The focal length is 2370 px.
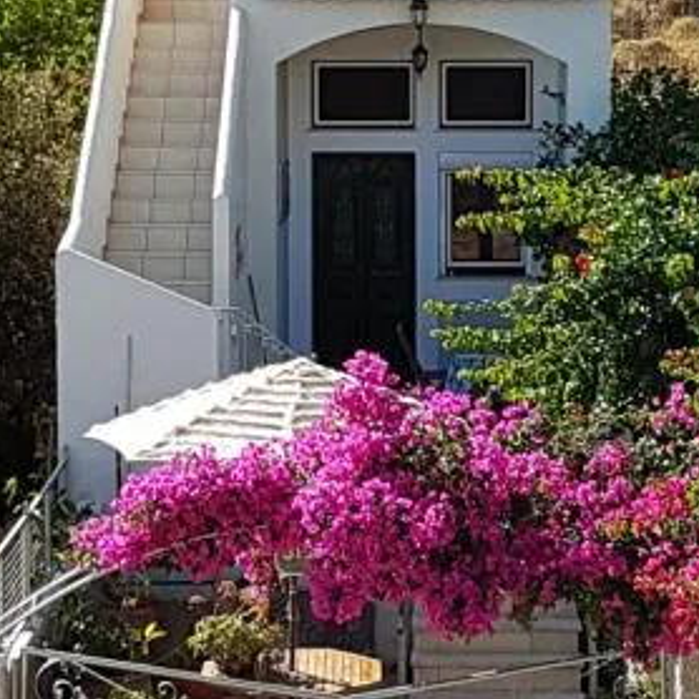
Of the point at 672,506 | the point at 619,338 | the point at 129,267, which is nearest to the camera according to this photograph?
the point at 672,506

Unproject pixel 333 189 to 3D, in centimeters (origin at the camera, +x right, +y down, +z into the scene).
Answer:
(-16, -154, 2280)

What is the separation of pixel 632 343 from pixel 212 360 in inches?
172

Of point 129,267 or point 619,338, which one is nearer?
point 619,338

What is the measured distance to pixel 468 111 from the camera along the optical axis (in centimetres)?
2255

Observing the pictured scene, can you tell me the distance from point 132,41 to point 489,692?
27.0ft

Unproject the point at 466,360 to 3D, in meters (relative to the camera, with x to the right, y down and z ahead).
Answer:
(1.06, 0.10, 21.50)

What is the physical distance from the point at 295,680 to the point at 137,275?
5.01 meters

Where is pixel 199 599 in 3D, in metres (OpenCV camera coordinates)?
(-1.06, 1.78, 16.90)

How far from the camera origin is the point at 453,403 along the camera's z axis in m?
11.9

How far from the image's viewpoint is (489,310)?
19.7 m

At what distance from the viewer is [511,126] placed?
22.6 m

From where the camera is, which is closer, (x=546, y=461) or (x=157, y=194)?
(x=546, y=461)

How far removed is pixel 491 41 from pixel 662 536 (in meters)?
11.9

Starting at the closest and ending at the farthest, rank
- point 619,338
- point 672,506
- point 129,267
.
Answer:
1. point 672,506
2. point 619,338
3. point 129,267

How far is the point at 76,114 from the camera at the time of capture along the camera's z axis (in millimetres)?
23962

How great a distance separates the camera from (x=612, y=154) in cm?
1978

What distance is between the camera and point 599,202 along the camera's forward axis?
16735 mm

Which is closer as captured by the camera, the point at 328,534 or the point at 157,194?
the point at 328,534

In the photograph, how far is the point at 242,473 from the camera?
11.5 meters

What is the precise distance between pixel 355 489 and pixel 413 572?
0.48 meters

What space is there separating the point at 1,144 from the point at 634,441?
1153 centimetres

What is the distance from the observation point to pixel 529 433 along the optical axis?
12.0 metres
